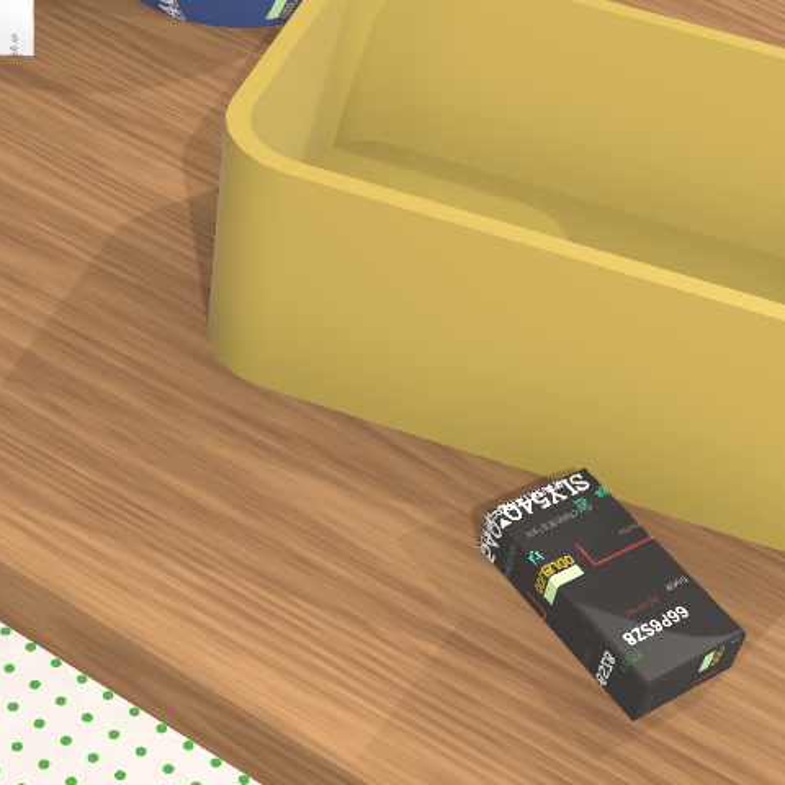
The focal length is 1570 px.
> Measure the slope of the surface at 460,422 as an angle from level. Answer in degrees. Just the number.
90
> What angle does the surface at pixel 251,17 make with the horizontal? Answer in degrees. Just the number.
67
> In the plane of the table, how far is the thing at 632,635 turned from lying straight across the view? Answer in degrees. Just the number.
55
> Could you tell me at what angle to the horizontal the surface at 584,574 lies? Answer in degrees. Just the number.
0
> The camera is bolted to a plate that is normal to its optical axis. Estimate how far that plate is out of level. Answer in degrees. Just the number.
47
